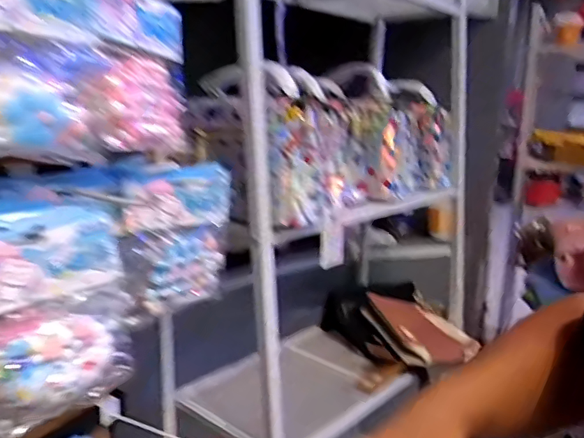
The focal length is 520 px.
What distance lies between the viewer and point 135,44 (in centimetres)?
52.7

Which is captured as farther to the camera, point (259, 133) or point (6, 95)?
point (259, 133)

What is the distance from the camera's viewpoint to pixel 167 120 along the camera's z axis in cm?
55.5

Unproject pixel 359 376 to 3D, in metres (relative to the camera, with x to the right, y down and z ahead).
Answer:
(0.128, 0.298, 0.982)

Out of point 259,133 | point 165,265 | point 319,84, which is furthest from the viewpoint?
point 319,84

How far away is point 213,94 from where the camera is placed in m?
0.78

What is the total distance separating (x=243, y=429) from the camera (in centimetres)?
83.2

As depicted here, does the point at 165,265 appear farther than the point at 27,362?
Yes

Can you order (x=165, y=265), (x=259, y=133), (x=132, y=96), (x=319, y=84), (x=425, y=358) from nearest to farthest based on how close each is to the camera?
(x=132, y=96)
(x=165, y=265)
(x=259, y=133)
(x=319, y=84)
(x=425, y=358)

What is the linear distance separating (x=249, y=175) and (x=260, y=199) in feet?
0.12

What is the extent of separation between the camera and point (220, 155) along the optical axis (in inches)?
29.75

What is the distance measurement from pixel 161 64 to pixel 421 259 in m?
0.95

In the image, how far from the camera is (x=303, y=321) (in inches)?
50.24

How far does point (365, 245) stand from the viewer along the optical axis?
131.5 centimetres

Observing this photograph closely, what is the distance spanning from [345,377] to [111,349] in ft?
2.06

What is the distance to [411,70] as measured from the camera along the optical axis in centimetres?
133.9

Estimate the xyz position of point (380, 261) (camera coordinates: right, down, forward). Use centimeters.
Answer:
(22.4, 10.8, 131.0)

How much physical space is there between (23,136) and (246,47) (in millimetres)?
339

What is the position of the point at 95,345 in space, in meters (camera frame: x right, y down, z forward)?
(-0.162, 0.105, 0.445)

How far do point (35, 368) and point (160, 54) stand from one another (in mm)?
327

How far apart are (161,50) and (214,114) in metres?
0.20

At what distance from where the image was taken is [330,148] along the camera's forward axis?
765mm

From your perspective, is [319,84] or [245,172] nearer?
[245,172]
